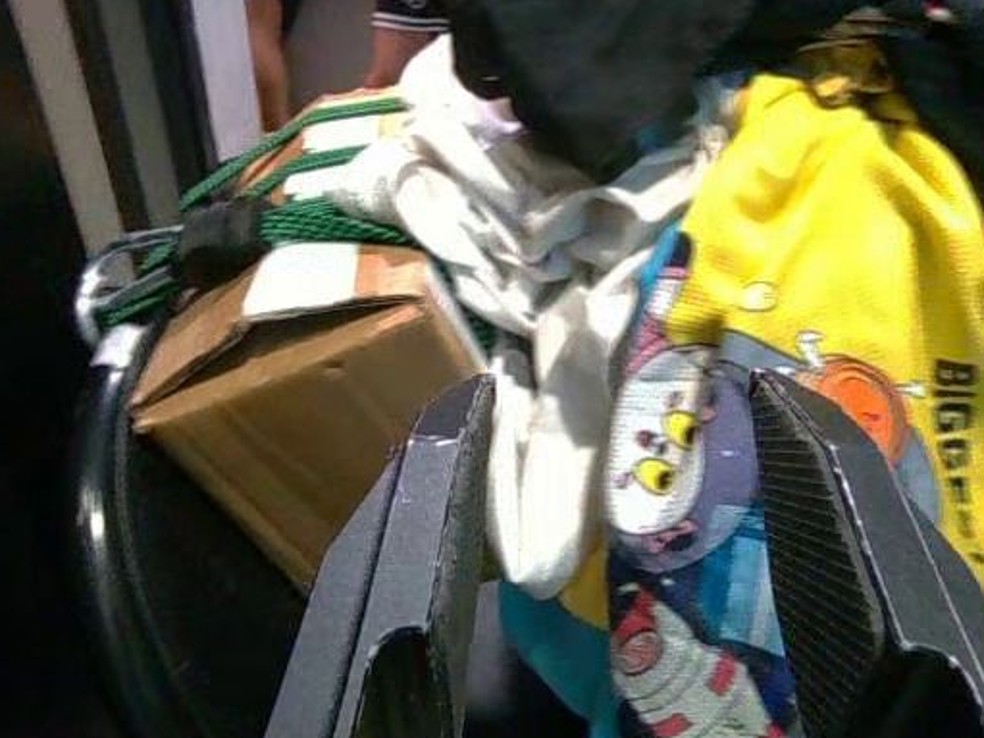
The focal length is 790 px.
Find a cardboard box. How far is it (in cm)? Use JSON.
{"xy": [284, 382], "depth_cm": 25.2}
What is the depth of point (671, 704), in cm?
22.8
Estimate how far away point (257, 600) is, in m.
0.286
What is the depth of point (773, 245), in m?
0.225
